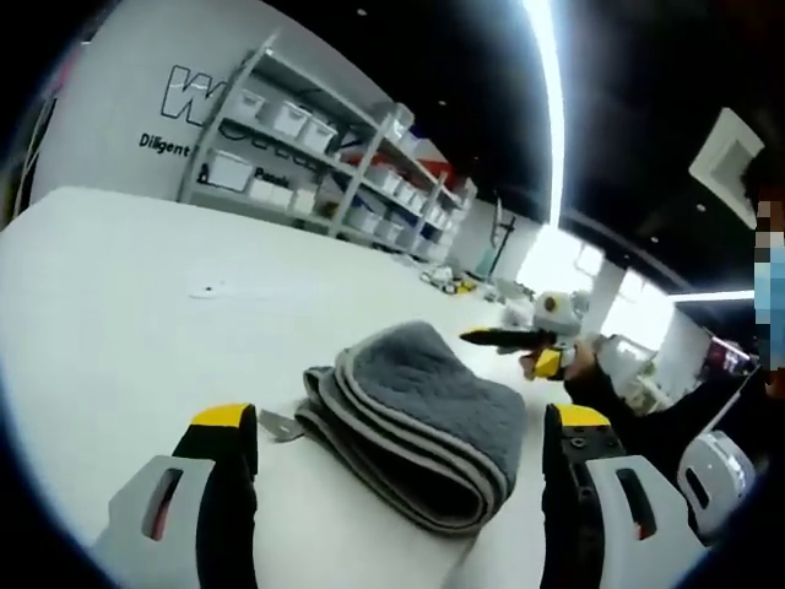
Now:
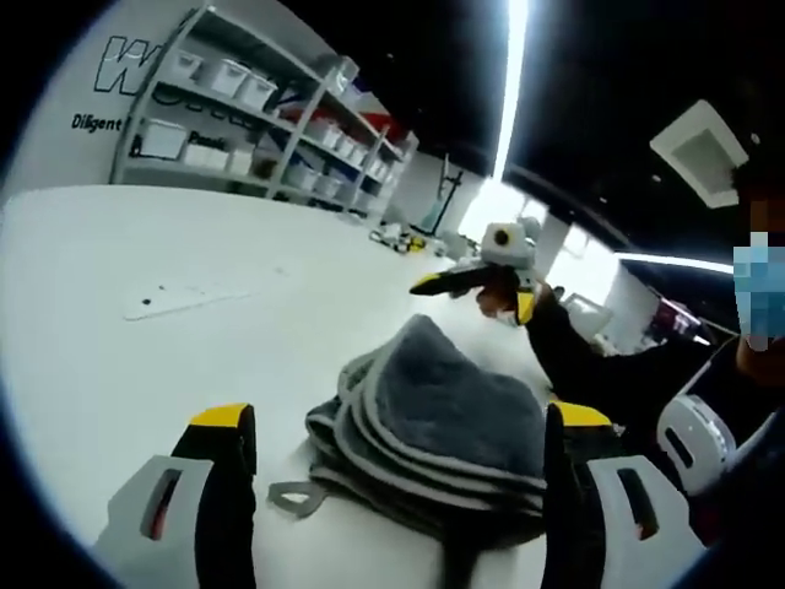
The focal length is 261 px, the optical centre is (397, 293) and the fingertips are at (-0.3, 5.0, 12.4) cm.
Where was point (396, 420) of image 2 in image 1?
[369, 381]
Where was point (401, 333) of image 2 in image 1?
[396, 325]
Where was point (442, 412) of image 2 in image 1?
[414, 389]
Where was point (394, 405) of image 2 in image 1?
[373, 374]
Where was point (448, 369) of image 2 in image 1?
[431, 360]
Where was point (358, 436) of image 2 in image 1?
[337, 387]
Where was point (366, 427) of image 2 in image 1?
[342, 379]
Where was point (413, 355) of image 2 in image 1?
[399, 342]
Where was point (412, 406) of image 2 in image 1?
[390, 378]
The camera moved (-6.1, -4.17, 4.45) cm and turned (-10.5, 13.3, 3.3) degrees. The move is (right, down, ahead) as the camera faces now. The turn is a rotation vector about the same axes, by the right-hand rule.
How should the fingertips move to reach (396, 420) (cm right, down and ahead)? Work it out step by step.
Same point in image 1: (369, 381)
Lens distortion: small
Corrected for the turn = (369, 381) rotated by (10.5, -13.3, -3.3) degrees = (312, 336)
Disparity in x = 312 - 396 = -84 px
Pixels from centre = 312 - 397 = -85 px
Depth = (focal length · move right - pixels from centre · move ahead) / disparity = (261 · (-6.1) - (-85) · 4.45) / (-84) = (-1592.1 - (-378.25)) / (-84) = -1213.85 / (-84) = 14.5 cm
Right of the camera ≈ -0.1 cm
Down from the camera ≈ 7.7 cm
Offset = (right, down, depth) - fingertips = (-0.1, 7.7, 14.5) - (-0.3, 5.0, 12.4) = (0.2, 2.7, 2.1) cm
If I closed now, would that point be between the fingertips? no
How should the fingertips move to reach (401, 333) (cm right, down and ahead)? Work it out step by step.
Same point in image 1: (396, 325)
Lens distortion: small
Corrected for the turn = (396, 325) rotated by (10.5, -13.3, -3.3) degrees = (335, 279)
Disparity in x = 335 - 401 = -66 px
Pixels from centre = 335 - 397 = -62 px
Depth = (focal length · move right - pixels from centre · move ahead) / disparity = (261 · (-6.1) - (-62) · 4.45) / (-66) = (-1592.1 - (-275.9)) / (-66) = -1316.2 / (-66) = 19.9 cm
Right of the camera = (x - centre x) · depth / focal length = (401 - 397) · 19.9 / 261 = 0.3 cm
Down from the camera = (y - centre y) · depth / focal length = (333 - 293) · 19.9 / 261 = 3.0 cm
Offset = (right, down, depth) - fingertips = (0.3, 3.0, 19.9) - (-0.3, 5.0, 12.4) = (0.6, -2.0, 7.5) cm
If I closed now, would that point be between the fingertips? no
